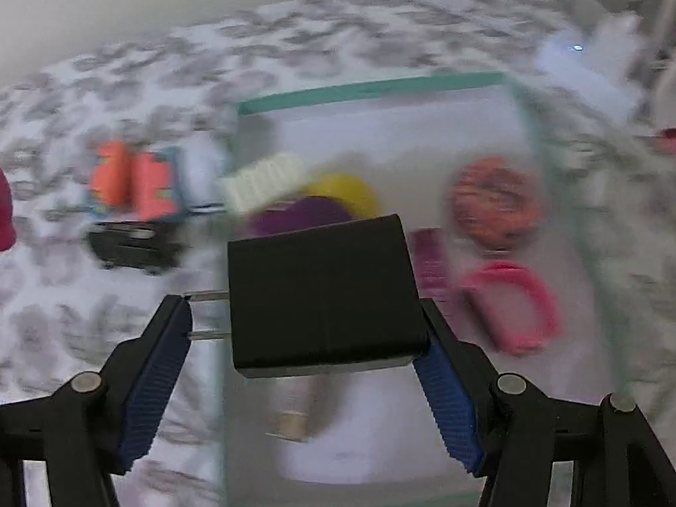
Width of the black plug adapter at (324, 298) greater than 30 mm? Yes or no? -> Yes.
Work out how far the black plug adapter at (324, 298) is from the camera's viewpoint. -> 101 mm.
